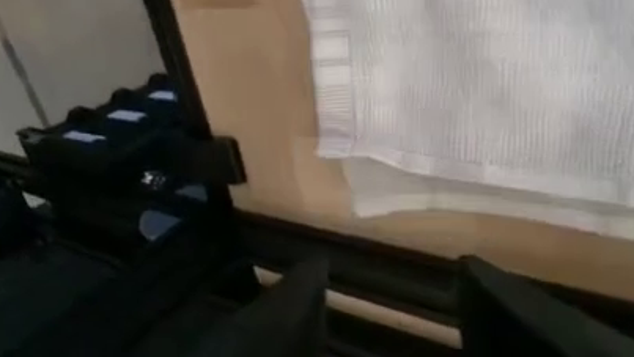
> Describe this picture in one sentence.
A white textured cloth lies on a tan surface, with dark frame parts and a black wavy-edged object with pale bluish patches at the left.
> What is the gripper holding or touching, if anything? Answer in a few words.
Nothing that can be seen
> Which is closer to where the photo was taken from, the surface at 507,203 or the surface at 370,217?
surface at 507,203
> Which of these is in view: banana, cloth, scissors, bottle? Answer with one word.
Cloth
